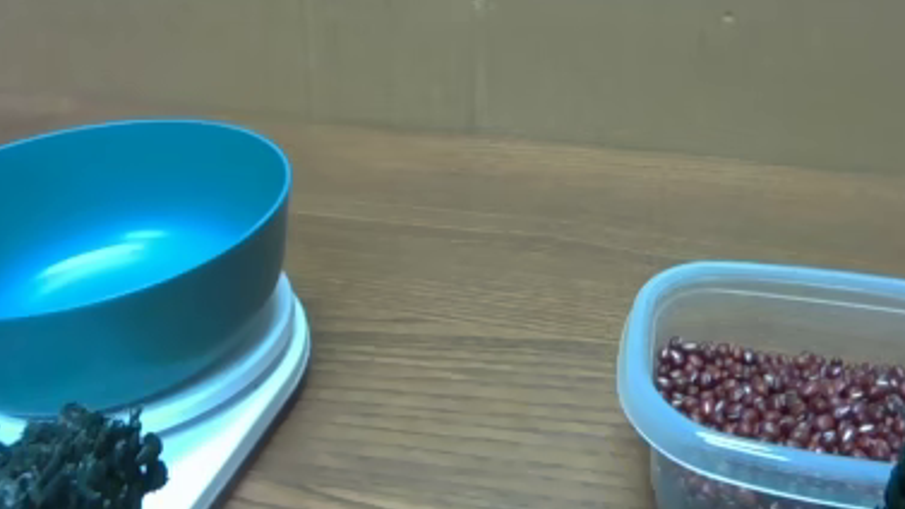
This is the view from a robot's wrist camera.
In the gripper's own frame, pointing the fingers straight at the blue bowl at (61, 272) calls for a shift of 22 centimeters to the left and 13 centimeters down.
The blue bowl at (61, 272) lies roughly 36 centimeters from the fingertips.
